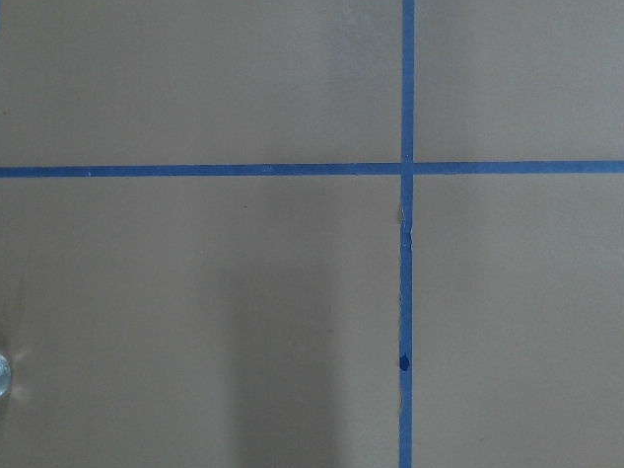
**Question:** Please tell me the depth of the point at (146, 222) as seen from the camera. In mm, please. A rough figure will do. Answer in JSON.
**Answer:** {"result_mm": 411}

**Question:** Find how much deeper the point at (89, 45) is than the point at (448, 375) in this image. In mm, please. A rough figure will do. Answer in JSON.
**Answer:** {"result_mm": 56}

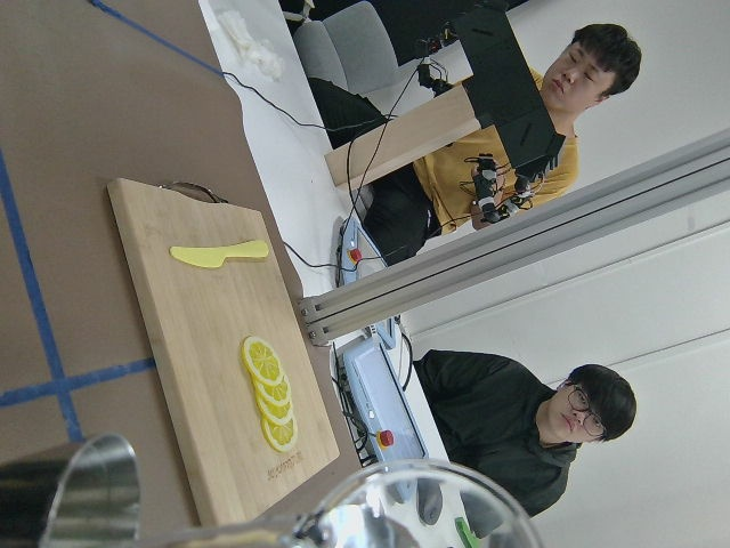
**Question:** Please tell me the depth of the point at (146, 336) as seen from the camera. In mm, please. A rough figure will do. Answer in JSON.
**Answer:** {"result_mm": 462}

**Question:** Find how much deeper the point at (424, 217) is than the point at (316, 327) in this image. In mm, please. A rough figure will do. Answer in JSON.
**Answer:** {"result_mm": 979}

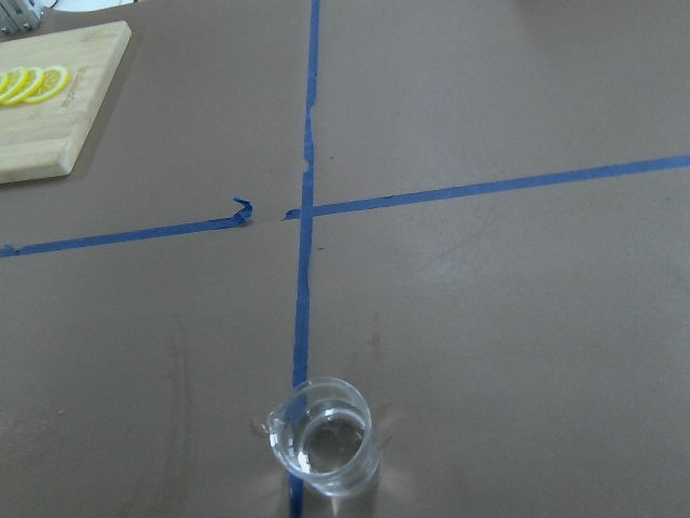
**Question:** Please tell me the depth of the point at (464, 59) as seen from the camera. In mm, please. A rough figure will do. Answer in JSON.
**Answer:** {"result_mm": 478}

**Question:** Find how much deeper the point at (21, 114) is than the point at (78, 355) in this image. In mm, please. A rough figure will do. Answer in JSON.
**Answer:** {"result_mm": 162}

